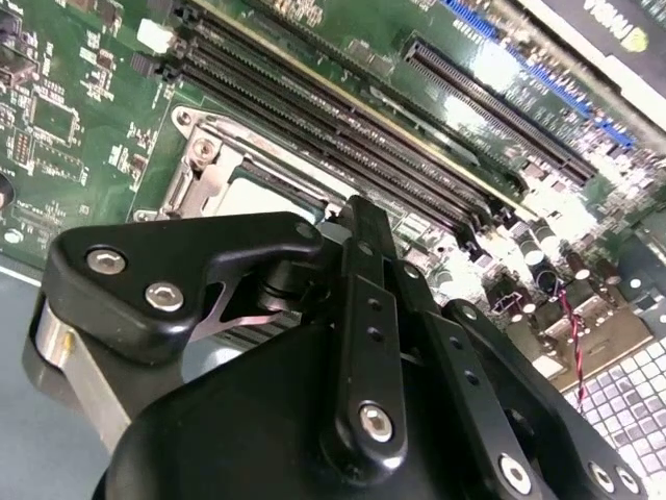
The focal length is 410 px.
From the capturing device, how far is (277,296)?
107 millimetres

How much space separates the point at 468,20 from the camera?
12.8 centimetres

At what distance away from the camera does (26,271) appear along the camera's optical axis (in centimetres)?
21.0

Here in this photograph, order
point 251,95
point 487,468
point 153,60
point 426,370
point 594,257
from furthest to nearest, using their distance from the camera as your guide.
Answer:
point 594,257 > point 251,95 > point 153,60 > point 426,370 > point 487,468

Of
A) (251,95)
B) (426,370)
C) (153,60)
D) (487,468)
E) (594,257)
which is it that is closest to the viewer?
(487,468)

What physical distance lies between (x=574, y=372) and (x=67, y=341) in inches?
8.33

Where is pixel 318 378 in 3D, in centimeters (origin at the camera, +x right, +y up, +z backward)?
(-0.2, -2.4, -7.5)

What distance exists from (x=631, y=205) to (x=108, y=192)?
230 millimetres

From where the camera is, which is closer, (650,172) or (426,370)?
(426,370)

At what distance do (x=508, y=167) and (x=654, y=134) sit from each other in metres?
0.082

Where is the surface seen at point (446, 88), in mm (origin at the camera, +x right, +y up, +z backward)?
(40, 55, -141)

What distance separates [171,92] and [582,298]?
0.201 metres

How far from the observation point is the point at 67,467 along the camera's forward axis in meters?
0.193

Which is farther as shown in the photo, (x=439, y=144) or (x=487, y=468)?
(x=439, y=144)

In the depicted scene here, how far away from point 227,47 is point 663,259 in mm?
189

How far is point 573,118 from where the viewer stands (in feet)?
0.512

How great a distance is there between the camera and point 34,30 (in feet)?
0.475

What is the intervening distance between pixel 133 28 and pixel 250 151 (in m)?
0.057

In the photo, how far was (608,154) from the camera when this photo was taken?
164 mm

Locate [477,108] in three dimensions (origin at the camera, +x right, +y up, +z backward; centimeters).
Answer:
(5.2, 4.9, -14.6)

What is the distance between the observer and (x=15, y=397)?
192mm

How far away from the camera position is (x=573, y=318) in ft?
0.595

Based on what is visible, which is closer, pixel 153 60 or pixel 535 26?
pixel 535 26
